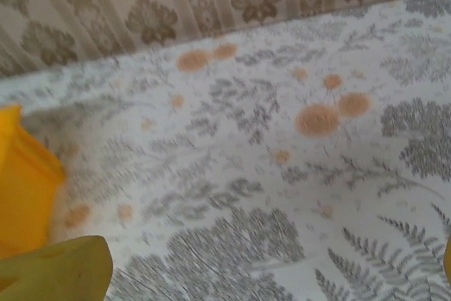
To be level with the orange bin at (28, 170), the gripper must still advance 17 cm.
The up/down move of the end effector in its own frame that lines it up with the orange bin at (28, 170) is 9 cm down.
